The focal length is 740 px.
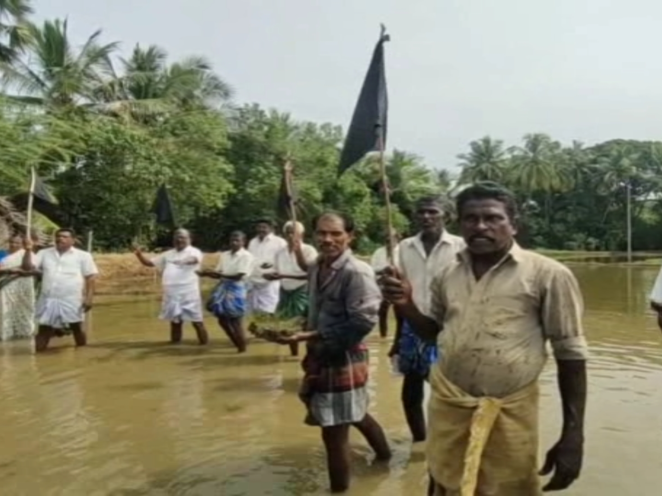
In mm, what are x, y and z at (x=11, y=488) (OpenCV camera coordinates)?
(-1837, 1389, 4383)

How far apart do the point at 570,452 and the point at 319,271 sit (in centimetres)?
183

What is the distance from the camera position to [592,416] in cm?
573

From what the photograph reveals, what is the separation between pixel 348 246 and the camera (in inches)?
165

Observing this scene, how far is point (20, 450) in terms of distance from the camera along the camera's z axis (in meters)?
5.10

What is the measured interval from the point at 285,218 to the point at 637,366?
13.5 feet

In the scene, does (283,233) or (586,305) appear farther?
(586,305)

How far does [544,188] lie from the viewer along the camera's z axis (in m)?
55.1

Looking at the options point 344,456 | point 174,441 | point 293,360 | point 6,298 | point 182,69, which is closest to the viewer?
point 344,456

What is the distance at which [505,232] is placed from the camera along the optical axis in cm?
280

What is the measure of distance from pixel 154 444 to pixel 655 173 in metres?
56.9

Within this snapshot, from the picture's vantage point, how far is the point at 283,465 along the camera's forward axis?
4.70 m

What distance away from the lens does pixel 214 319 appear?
12.9 m

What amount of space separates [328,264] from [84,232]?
21.1 meters

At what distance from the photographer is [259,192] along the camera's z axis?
29929 mm

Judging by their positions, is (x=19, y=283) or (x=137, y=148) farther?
(x=137, y=148)

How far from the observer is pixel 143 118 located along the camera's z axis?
27248 millimetres

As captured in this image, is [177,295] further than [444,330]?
Yes

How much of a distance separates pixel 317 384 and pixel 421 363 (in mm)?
1002

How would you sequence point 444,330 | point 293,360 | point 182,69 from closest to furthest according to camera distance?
1. point 444,330
2. point 293,360
3. point 182,69

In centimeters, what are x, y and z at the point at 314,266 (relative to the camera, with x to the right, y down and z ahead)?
(-9, 10, 417)

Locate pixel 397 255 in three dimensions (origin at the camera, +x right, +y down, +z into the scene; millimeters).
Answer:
(438, 50, 4837)

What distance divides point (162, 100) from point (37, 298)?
1894 centimetres
